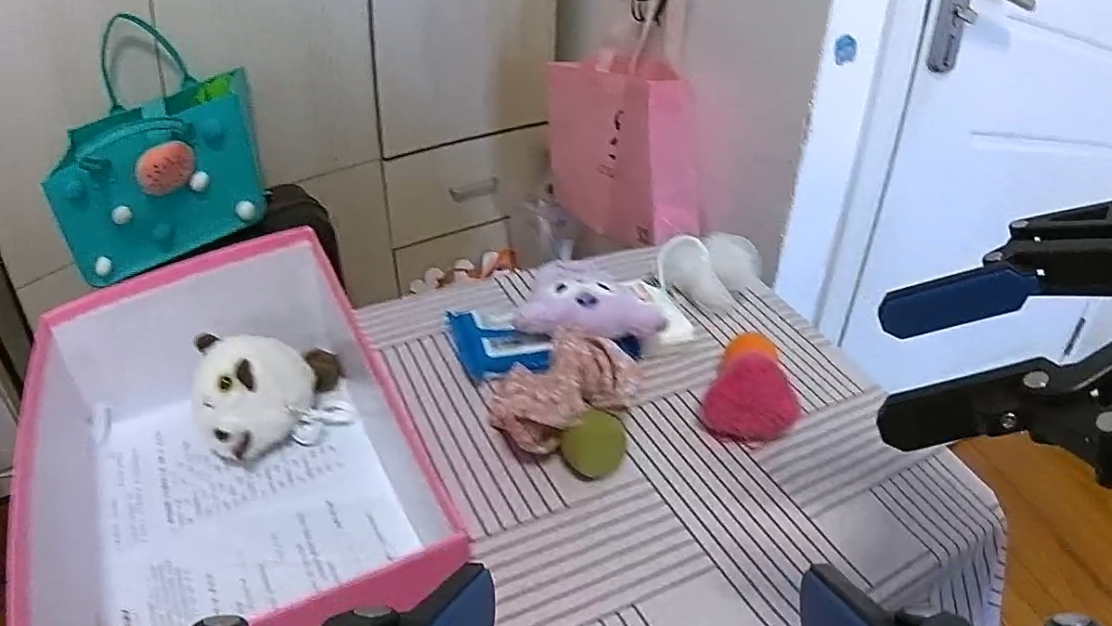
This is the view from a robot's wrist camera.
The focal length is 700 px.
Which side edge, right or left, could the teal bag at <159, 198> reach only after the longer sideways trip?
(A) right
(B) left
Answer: A
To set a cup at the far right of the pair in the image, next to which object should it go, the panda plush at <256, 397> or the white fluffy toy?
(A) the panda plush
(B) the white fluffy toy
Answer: B
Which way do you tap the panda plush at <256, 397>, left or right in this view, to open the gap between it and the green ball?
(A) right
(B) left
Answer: B
